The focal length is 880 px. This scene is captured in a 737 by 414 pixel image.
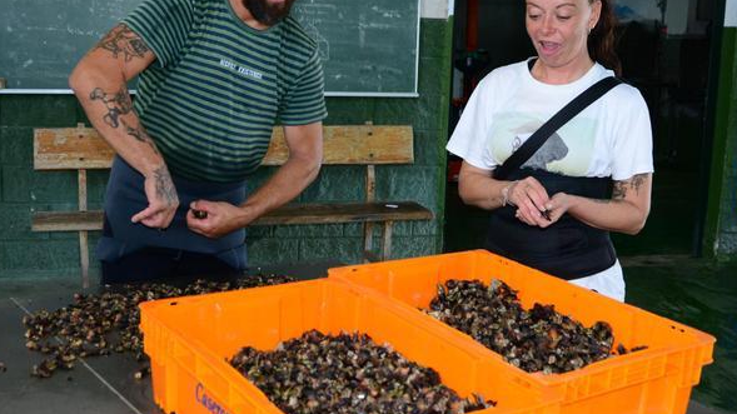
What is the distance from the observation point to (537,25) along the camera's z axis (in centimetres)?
209

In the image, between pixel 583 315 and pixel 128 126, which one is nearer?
pixel 583 315

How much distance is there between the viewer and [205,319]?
1532 mm

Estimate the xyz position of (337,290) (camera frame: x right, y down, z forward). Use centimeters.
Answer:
(-6, 16, 168)

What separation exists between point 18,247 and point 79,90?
9.24 ft

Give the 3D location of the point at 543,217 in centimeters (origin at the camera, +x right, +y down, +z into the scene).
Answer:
(39, 2, 200)

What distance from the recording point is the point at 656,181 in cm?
882

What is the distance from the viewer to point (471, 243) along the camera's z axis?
6032 millimetres

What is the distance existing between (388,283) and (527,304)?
0.29 m

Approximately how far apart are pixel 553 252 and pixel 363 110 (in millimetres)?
2912

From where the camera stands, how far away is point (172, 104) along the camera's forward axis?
227cm

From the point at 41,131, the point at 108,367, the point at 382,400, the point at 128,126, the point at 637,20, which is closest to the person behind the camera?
the point at 382,400

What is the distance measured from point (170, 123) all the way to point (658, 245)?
4.71m

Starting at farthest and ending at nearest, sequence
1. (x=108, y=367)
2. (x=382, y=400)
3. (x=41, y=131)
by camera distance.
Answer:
(x=41, y=131), (x=108, y=367), (x=382, y=400)

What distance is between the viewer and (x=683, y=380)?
1451mm

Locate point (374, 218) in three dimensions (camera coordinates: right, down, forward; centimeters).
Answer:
(3, 6, 459)

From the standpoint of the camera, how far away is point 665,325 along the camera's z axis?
1.52 m

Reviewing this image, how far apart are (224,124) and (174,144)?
15cm

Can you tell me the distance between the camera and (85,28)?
173 inches

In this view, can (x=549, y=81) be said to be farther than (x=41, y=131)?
No

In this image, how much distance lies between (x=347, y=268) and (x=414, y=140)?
3.33 meters

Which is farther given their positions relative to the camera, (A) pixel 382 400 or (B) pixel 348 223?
(B) pixel 348 223

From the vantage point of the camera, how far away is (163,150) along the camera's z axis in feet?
7.57
